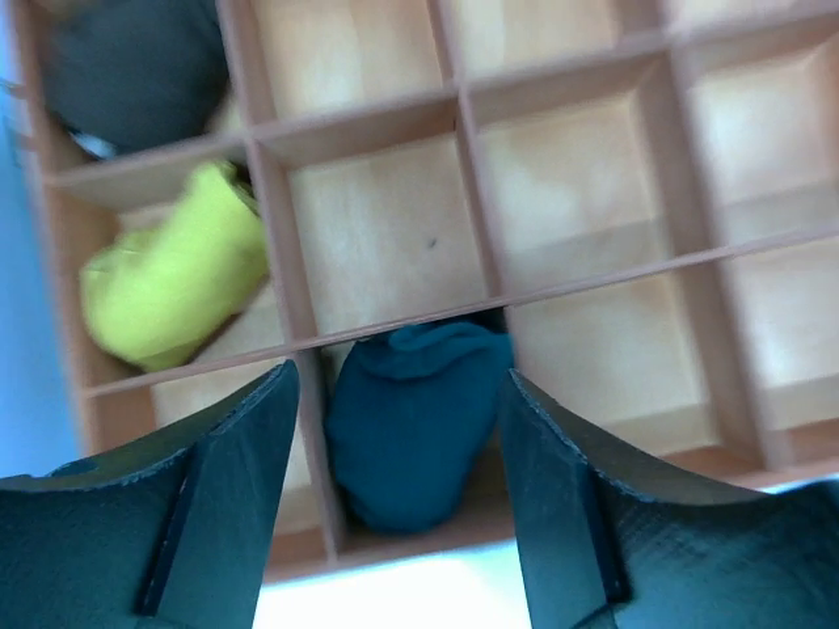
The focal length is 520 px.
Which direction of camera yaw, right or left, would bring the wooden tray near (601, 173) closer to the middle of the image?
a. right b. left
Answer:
a.
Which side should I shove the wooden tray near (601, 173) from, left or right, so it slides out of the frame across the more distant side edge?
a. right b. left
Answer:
a.
